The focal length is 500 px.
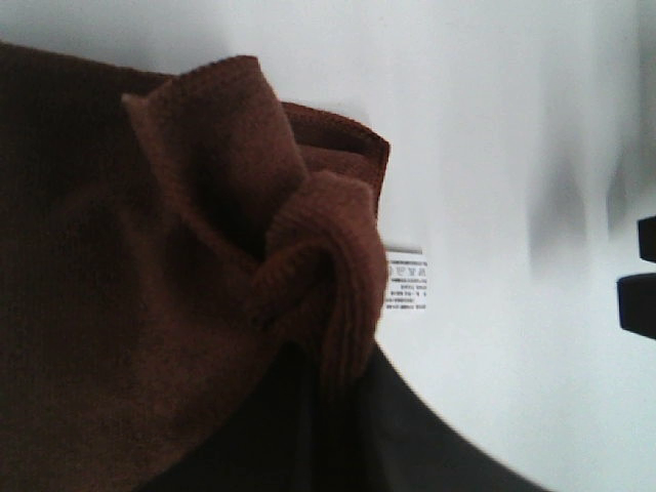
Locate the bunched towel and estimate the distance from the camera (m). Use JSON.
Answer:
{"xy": [155, 256], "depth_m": 0.156}

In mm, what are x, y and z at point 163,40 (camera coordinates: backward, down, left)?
(-162, -58, 52)

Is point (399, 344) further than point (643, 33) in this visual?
No

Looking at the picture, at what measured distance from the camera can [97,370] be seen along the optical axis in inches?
5.93

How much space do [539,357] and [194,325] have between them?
19.6 cm

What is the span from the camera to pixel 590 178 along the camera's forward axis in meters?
0.283

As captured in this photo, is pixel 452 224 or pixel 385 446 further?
pixel 452 224

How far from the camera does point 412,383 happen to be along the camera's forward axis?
22.7 centimetres

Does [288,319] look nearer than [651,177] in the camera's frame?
Yes

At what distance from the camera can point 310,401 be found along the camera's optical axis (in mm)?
84

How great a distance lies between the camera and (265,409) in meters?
0.080

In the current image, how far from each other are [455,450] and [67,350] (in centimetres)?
12.1

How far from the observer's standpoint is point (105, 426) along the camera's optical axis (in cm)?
15.2

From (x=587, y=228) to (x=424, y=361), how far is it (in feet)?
0.429

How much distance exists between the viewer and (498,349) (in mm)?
256

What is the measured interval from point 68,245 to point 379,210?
11.6 centimetres

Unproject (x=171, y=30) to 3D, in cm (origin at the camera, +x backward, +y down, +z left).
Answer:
(-16.3, -6.2, 4.9)

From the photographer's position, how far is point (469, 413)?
24.8 centimetres
